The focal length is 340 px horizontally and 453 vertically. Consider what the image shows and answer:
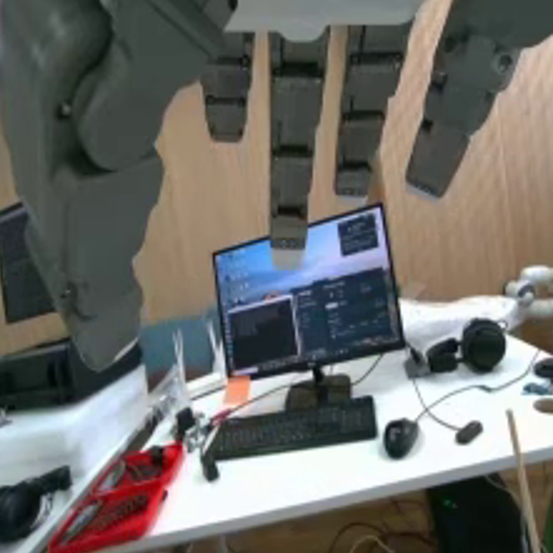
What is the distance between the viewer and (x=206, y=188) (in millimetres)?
2710

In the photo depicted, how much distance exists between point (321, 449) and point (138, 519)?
400 millimetres

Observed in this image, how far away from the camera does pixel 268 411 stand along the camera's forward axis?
40.20 inches

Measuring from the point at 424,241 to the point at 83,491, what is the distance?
2.214m

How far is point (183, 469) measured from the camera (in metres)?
0.863

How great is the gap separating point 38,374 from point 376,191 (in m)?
2.183

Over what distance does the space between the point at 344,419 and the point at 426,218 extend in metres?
1.844

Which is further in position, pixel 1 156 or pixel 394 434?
pixel 1 156

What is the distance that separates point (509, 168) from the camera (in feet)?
7.778

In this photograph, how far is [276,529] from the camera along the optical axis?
5.771ft

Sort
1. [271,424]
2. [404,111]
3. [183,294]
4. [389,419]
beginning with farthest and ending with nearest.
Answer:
[183,294] > [404,111] > [271,424] > [389,419]

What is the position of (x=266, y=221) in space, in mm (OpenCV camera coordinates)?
(-77, -324, 2680)

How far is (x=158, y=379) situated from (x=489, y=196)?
256.1 cm

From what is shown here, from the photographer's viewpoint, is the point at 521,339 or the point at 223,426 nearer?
the point at 223,426

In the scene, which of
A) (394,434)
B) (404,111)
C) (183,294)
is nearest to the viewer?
(394,434)

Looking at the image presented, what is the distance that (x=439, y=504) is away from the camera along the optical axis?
975 mm

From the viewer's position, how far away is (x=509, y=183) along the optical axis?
93.58 inches

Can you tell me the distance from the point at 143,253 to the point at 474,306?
243.7 centimetres

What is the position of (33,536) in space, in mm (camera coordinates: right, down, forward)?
(-540, 437, 770)

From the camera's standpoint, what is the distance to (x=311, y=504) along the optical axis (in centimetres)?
64.9

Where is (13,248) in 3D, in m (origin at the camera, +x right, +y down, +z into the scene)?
(-0.957, -0.076, 1.252)

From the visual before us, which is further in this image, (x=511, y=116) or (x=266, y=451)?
(x=511, y=116)

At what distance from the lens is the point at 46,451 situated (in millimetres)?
955
